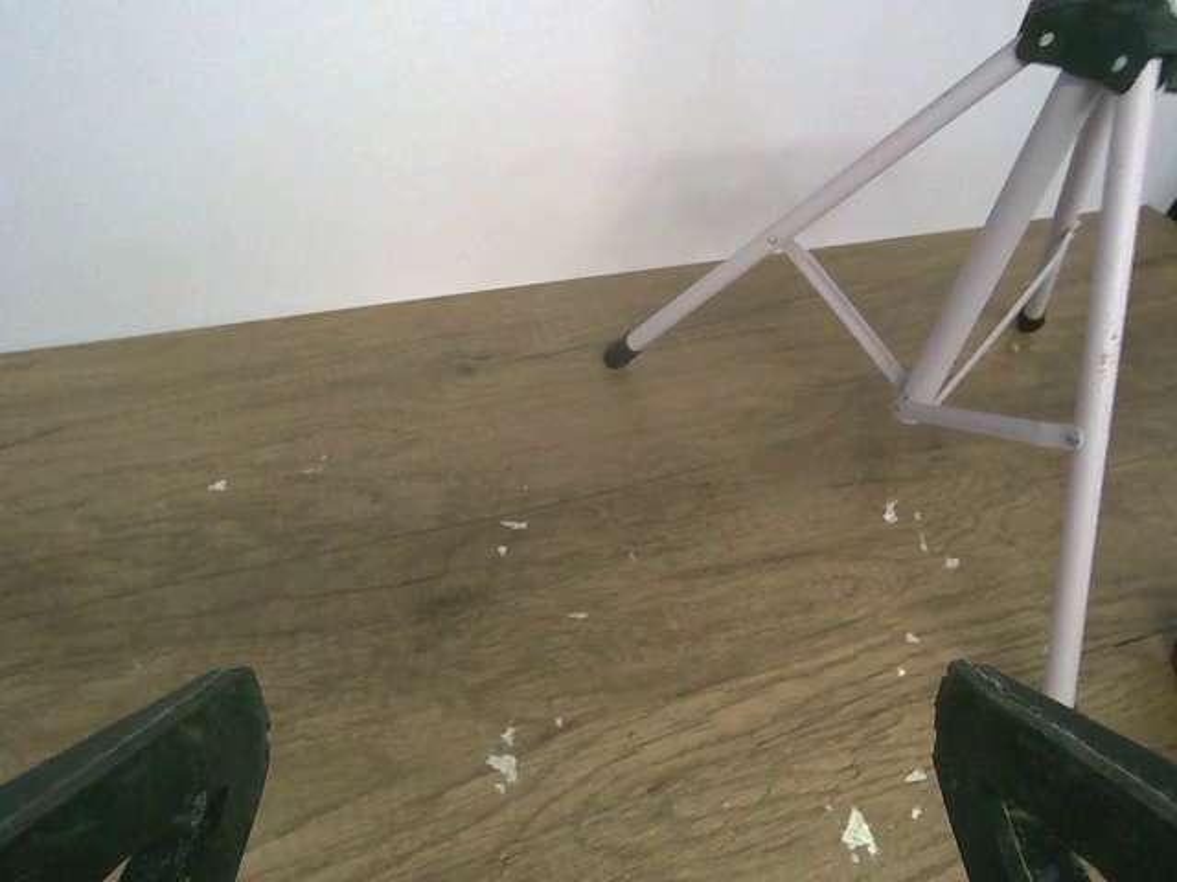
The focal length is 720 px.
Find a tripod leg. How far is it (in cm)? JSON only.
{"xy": [995, 72], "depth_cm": 31.5}
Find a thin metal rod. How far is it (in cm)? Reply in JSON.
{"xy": [1052, 136], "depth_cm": 32.6}
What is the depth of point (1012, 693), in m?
0.08
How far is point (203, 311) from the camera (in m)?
0.54
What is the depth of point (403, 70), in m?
0.45
